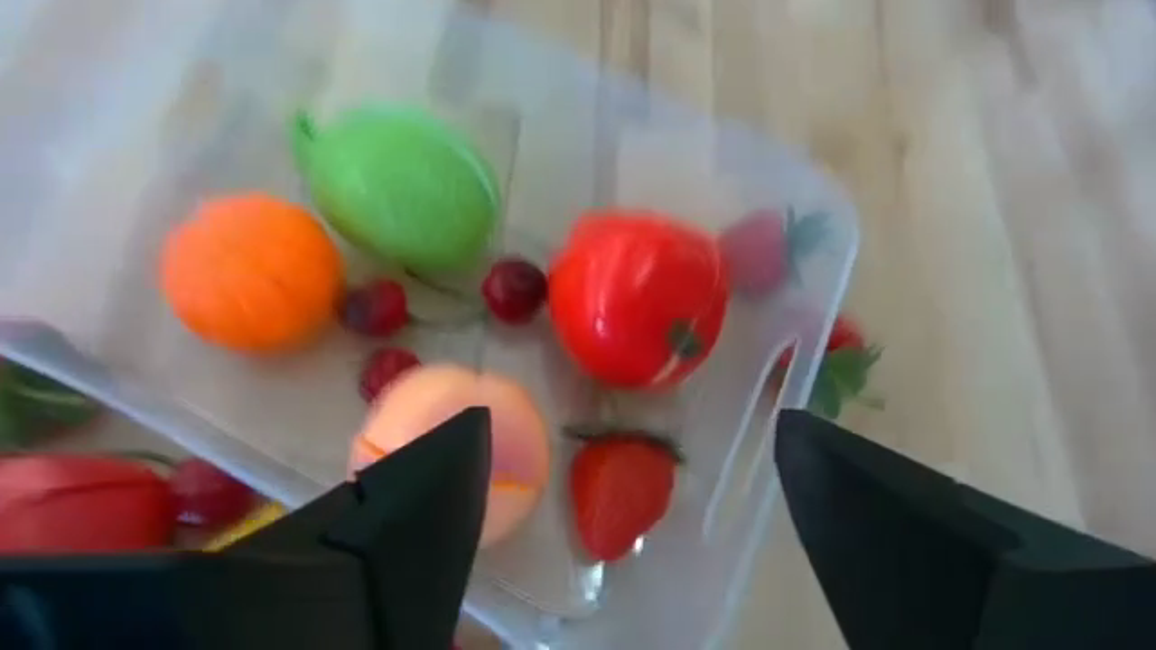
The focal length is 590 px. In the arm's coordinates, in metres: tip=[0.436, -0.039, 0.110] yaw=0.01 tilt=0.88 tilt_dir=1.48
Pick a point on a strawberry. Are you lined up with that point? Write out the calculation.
Strawberry: pixel (615, 492)
Going straight down, the gripper lands at: (590, 515)
Offset right in the image ~ 0.007 m
Offset up in the image ~ 0.006 m
Image right, in the arm's axes = (cos(yaw), sin(yaw)) = (cos(0.01), sin(0.01)) = (1.000, 0.010)
Image up, in the arm's axes = (-sin(yaw), cos(yaw)) = (-0.010, 1.000)
Move = offset right * image right + offset up * image up = 0.007 * (1.000, 0.010) + 0.006 * (-0.010, 1.000) = (0.007, 0.006) m
Target = tip + move = (0.436, -0.039) + (0.007, 0.006) = (0.443, -0.033) m
Length of the move = sqrt(0.007**2 + 0.006**2) = 0.009 m
Lined up (within 0.02 m)? 0.009 < 0.02, so yes
